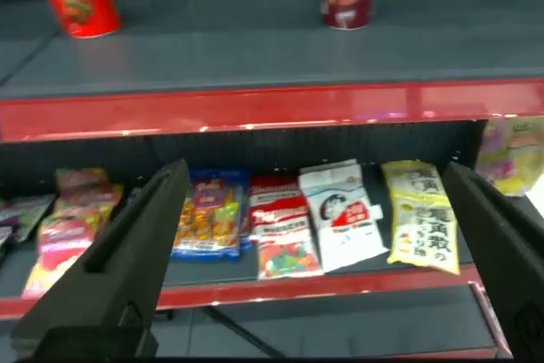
From the camera's view, is it untrue that the maroon can @ [347, 21] is not to the right of the red can @ [89, 16]? -> yes
For a person standing opposite the camera and facing it, which side of the maroon can @ [347, 21] is the red can @ [89, 16] on from their point of view, right or left? -> right
